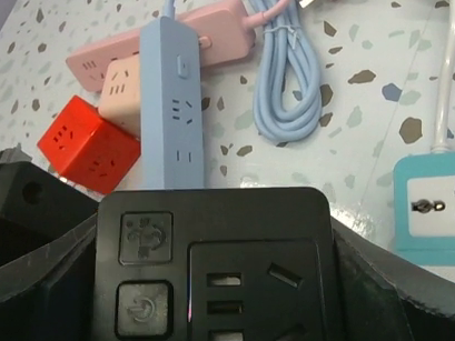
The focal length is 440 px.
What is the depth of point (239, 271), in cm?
10.5
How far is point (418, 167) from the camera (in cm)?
24.9
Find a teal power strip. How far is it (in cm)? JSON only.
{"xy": [445, 219], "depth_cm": 23.2}
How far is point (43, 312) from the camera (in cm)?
8.2
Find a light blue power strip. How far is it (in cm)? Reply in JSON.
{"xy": [170, 88], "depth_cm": 32.7}
